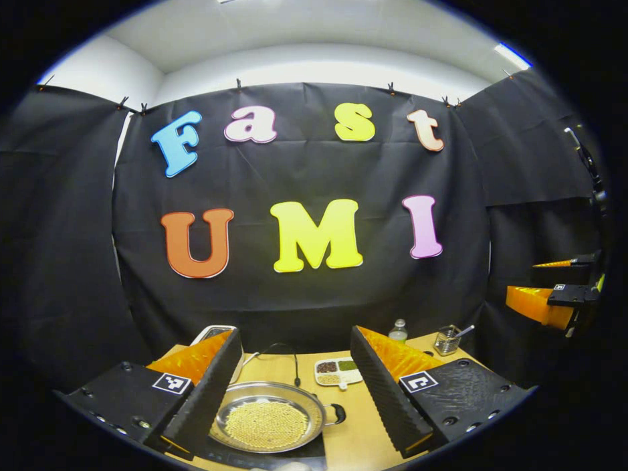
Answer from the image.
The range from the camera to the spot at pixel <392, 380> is 6.8 centimeters.
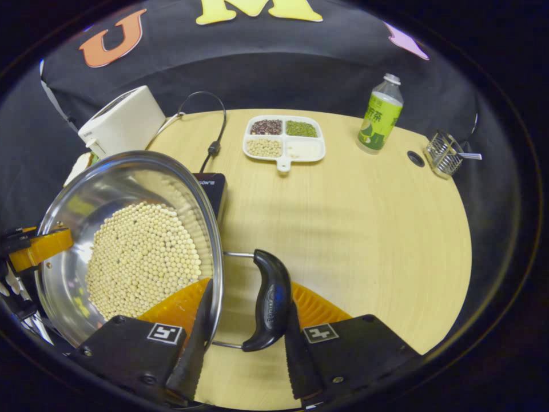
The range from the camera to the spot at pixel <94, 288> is 12.4 centimeters.
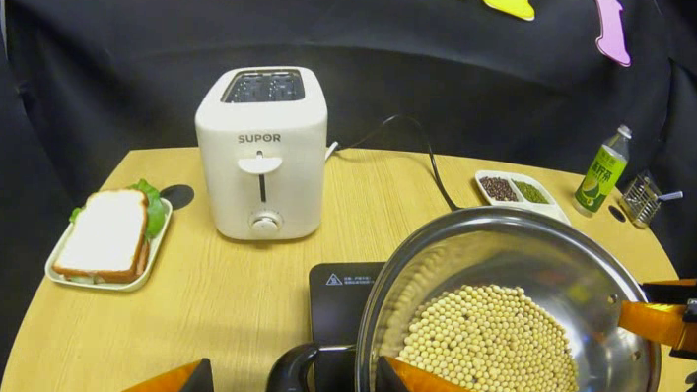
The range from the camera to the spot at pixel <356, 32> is 44.2 centimeters.
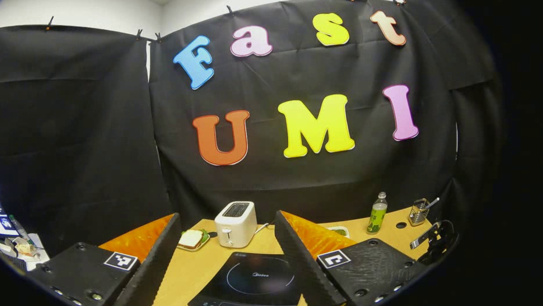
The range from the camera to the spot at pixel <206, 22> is 76.4 centimeters.
